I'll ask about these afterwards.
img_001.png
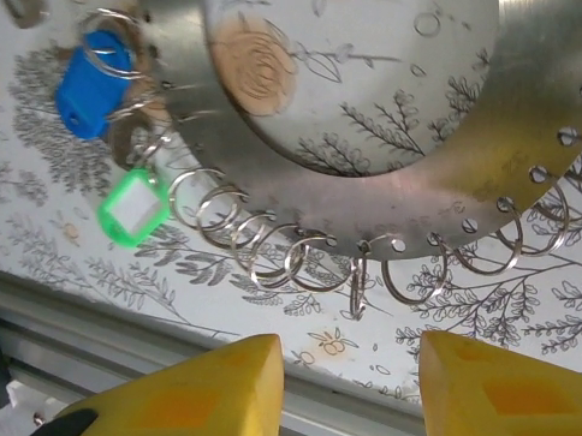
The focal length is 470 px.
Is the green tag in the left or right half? left
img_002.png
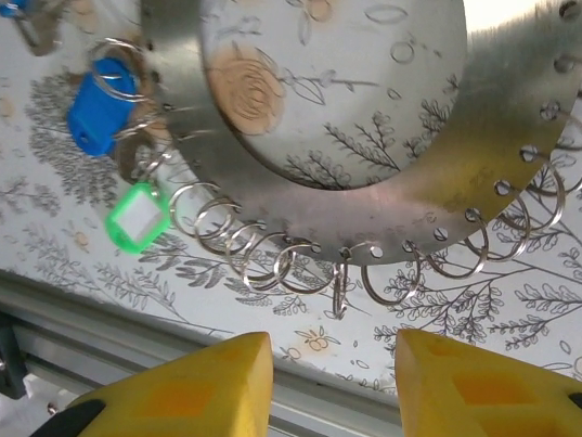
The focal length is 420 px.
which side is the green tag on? left
